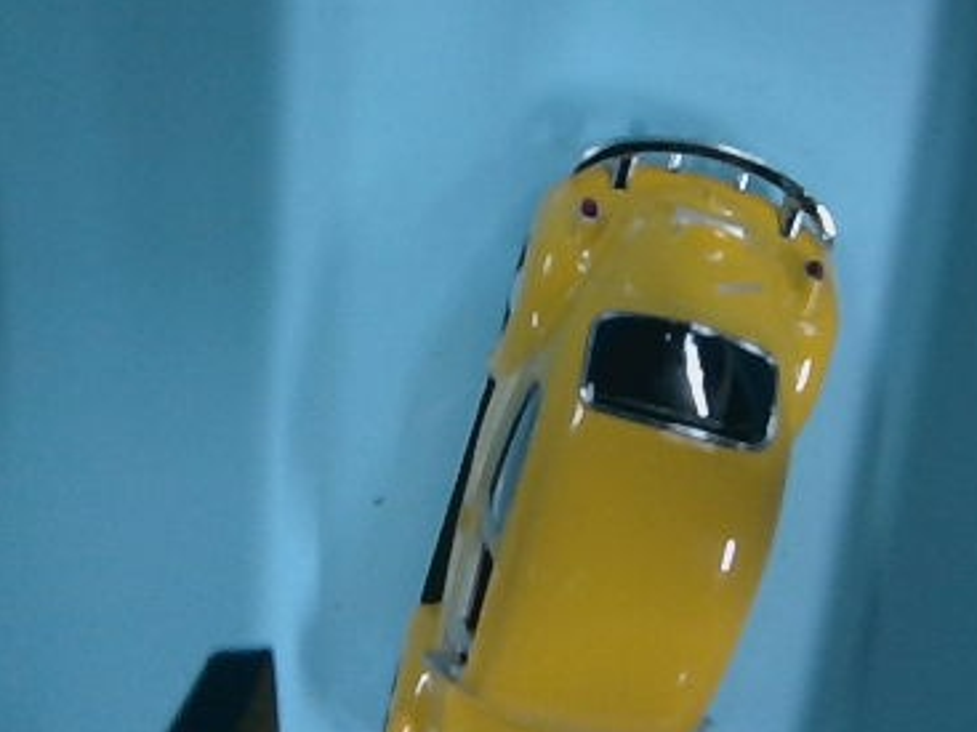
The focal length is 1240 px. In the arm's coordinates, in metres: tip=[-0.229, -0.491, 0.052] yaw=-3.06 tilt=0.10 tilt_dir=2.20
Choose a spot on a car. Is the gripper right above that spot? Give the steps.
Car: pixel (669, 331)
Going straight down, the gripper lands at: (633, 618)
Offset right in the picture ~ 0.006 m
Offset up in the picture ~ 0.040 m
Picture right, in the arm's axes = (cos(yaw), sin(yaw)) = (cos(-3.06), sin(-3.06)) = (-0.997, -0.082)
Picture up, in the arm's axes = (-sin(yaw), cos(yaw)) = (0.082, -0.997)
Move = offset right * picture right + offset up * picture up = 0.006 * (-0.997, -0.082) + 0.040 * (0.082, -0.997) = (-0.003, -0.040) m
Goal = tip + move = (-0.229, -0.491) + (-0.003, -0.040) = (-0.232, -0.531) m
Length of the move = sqrt((-0.003)**2 + (-0.040)**2) = 0.040 m
Lined up (within 0.02 m)? 0.040 >= 0.02, so no
